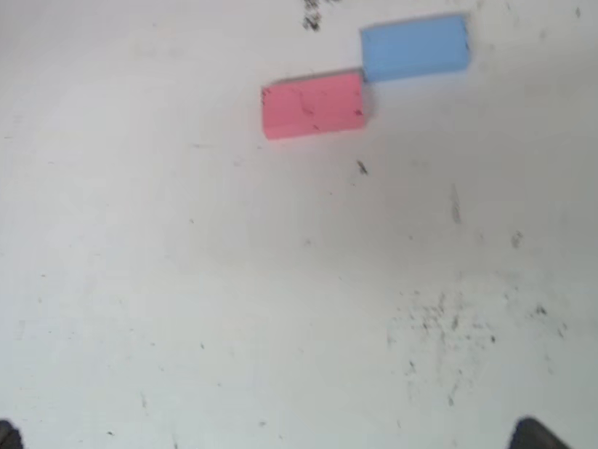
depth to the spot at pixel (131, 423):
273 millimetres.
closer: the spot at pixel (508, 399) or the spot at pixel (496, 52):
The spot at pixel (508, 399).
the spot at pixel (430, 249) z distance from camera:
272 millimetres.
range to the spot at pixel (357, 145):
292 millimetres.
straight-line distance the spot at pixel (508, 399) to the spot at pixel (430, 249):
74 millimetres.
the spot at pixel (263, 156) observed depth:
299 millimetres.
